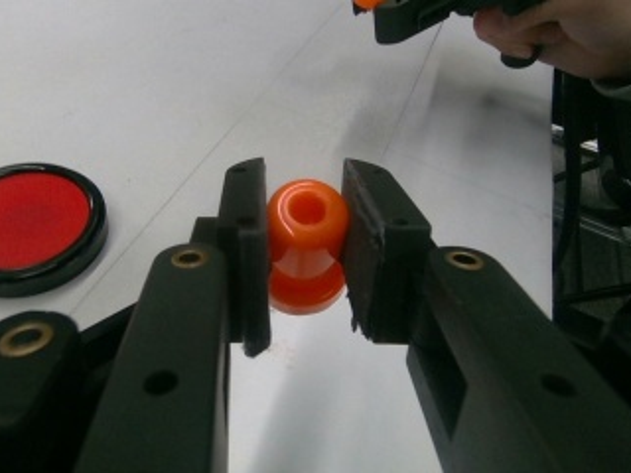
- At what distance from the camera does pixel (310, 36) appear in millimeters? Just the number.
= 355
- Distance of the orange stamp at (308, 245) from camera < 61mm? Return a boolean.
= false
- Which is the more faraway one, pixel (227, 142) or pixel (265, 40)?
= pixel (265, 40)
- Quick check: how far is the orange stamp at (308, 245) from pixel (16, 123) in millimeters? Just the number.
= 223
